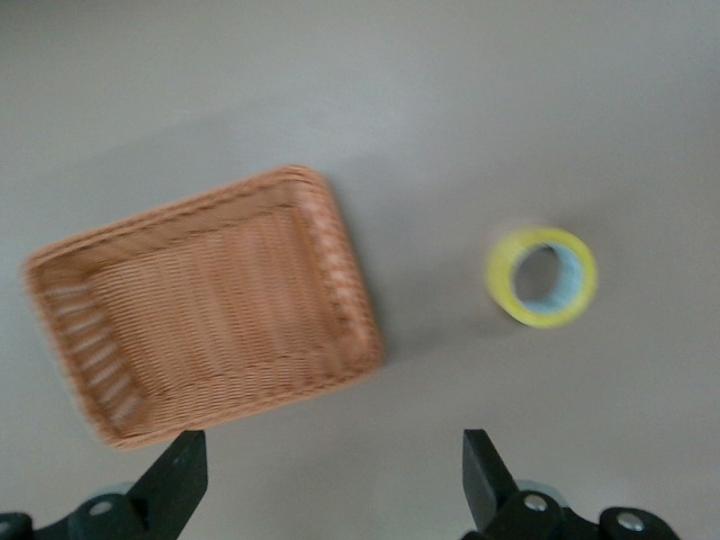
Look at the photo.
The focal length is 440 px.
Operator: Give me the in-plane correction for aiming the gripper at the tape. Measure in cm. Count right and down as positive.
Robot: [+24.9, -0.9]
Operator: How far are you from the brown basket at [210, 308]? Measure from the fingertips. Measure in cm.
Robot: 38.9
Operator: how far till the fingertips are even with the tape
Measure in cm.
Robot: 33.8
